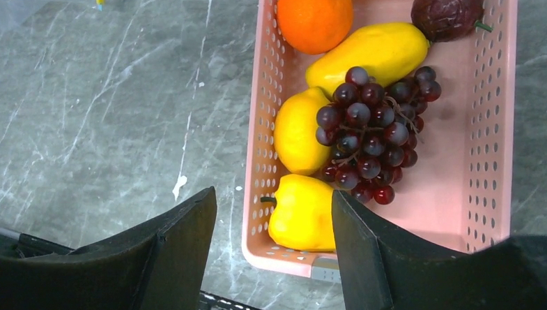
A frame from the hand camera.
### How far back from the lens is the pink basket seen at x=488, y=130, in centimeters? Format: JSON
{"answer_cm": 24.7}

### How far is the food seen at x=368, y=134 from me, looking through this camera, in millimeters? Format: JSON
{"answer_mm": 264}

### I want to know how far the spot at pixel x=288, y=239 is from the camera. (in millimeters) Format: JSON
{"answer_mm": 276}

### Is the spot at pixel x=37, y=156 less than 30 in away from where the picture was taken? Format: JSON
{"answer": true}

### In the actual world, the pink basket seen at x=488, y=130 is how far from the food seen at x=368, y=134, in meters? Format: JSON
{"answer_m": 0.100}

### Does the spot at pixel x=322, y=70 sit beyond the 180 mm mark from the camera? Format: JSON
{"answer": true}

